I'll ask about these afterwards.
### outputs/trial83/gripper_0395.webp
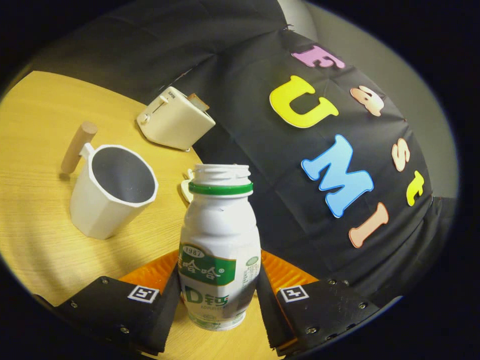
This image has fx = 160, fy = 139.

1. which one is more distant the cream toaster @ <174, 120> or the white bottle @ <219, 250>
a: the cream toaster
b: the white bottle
a
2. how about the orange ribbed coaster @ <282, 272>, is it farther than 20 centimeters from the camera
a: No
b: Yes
a
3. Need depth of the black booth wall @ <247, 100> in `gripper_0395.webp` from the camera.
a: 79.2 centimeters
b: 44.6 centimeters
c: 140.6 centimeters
a
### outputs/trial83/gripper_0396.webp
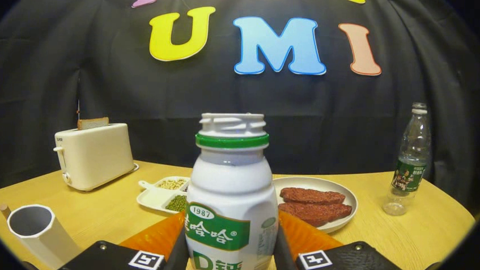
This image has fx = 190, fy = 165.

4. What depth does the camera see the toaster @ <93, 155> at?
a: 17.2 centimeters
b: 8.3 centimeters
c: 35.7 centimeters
c
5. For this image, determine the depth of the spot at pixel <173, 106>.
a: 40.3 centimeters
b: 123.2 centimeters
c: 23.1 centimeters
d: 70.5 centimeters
d
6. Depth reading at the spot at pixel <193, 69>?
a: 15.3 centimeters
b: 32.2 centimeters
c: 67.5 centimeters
c
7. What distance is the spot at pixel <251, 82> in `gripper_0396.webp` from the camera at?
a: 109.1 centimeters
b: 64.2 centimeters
b
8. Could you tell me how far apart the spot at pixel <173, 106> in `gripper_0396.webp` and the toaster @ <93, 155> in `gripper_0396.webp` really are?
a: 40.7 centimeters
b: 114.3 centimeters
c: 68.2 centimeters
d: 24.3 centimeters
a
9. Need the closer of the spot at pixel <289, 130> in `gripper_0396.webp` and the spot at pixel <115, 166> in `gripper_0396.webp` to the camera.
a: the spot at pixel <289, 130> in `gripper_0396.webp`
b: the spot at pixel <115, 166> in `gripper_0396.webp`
b
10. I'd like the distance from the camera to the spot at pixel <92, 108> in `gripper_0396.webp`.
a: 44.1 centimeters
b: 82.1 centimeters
b
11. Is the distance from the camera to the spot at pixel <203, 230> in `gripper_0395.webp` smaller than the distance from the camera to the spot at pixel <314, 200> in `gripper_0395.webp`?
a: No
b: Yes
b
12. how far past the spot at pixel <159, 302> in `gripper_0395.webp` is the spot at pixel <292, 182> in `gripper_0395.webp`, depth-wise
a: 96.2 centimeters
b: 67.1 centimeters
b
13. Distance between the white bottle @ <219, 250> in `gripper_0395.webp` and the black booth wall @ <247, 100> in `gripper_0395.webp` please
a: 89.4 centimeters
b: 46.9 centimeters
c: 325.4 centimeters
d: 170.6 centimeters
a
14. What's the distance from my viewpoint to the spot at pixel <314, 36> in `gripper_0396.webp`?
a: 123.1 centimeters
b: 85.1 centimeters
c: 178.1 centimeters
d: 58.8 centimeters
d
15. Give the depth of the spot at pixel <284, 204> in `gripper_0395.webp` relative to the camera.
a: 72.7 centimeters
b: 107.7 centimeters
a
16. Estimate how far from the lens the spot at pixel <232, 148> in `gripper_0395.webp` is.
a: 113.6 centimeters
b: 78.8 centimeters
b
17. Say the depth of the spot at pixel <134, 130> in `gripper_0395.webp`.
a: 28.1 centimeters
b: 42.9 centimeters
b
